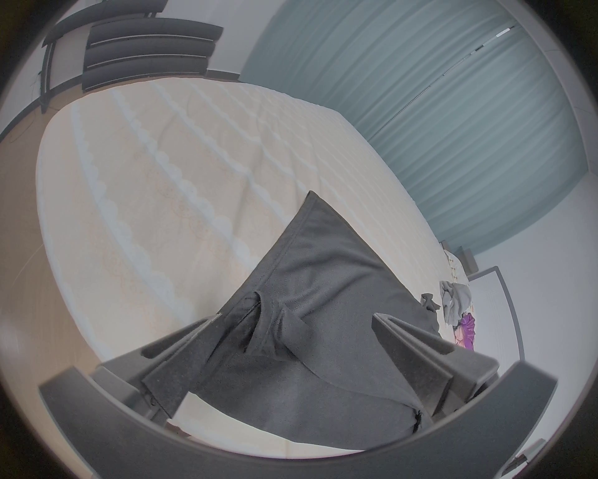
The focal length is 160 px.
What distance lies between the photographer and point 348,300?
19.9 centimetres

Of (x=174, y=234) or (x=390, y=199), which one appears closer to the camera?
(x=174, y=234)

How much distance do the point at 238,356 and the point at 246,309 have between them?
0.130ft

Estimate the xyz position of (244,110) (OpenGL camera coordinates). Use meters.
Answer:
(-0.114, 0.270, -0.273)

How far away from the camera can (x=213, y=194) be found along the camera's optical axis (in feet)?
0.53

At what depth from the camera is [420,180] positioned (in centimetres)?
121.4

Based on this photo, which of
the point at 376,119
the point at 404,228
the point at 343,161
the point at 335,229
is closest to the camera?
the point at 335,229

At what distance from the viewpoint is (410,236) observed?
54.5cm

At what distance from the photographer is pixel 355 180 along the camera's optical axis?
1.380 ft

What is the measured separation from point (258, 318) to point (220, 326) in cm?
3.9

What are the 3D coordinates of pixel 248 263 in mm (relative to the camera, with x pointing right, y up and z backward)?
(-49, -23, -154)

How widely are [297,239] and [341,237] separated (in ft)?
0.27

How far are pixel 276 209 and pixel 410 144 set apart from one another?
1.54m

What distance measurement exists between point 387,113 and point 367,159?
870mm

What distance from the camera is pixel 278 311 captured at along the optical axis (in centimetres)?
14.2

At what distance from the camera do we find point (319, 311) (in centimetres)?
16.6

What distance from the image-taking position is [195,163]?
0.528 feet

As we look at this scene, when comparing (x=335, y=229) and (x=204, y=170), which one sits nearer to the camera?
(x=204, y=170)

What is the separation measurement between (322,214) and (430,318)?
1.388 feet

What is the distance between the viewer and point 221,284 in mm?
130

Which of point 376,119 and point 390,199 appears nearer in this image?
point 390,199

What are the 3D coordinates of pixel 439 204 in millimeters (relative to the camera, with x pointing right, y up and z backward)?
(1362, 340, -1234)

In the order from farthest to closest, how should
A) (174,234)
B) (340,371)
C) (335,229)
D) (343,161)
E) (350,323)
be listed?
(343,161) → (335,229) → (350,323) → (340,371) → (174,234)
